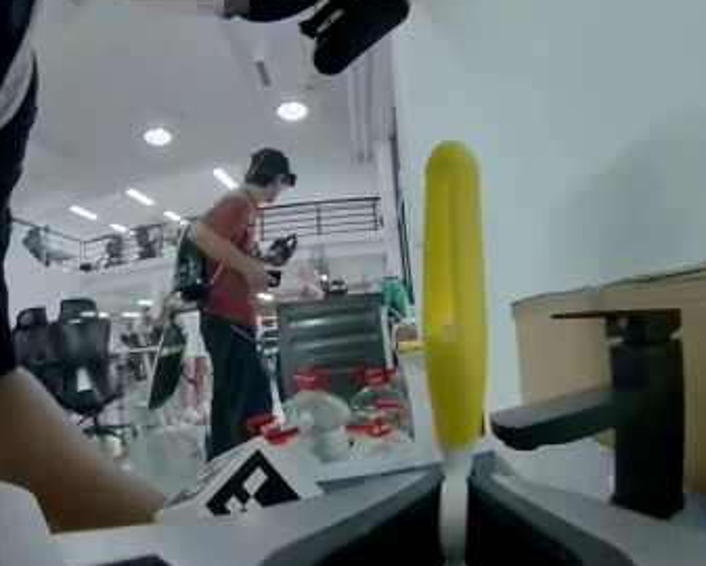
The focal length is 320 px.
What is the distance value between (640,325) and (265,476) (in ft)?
0.892

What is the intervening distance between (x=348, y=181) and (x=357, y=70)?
2.136 m

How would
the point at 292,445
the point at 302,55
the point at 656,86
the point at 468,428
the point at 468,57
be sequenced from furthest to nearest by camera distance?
the point at 302,55 → the point at 292,445 → the point at 468,57 → the point at 656,86 → the point at 468,428

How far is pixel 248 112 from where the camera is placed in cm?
522.9

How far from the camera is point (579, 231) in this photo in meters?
0.371

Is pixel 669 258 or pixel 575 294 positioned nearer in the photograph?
pixel 669 258

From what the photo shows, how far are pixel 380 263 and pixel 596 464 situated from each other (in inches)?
223.05

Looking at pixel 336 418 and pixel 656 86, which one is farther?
pixel 336 418

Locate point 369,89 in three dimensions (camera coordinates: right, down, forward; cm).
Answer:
(9.0, -276.5, 431.1)

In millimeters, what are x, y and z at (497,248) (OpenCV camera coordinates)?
(335, -89, 694)

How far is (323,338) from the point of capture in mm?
1417

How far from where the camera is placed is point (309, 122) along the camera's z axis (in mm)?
5490

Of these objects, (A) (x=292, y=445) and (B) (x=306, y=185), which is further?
(B) (x=306, y=185)

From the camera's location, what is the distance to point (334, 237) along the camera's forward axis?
19.604 ft

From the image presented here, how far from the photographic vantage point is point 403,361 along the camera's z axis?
1978mm

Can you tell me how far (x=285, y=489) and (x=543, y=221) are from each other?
52.8 centimetres

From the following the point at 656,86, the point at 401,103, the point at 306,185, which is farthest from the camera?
the point at 306,185

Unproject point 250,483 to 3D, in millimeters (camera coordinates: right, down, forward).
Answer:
(-71, 120, 182)

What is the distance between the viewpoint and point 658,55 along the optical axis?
0.190m

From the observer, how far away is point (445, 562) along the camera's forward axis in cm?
8.2

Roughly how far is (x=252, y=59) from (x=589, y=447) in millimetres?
5400

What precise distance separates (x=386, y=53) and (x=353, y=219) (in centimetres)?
289.4

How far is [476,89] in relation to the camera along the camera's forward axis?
0.736 meters
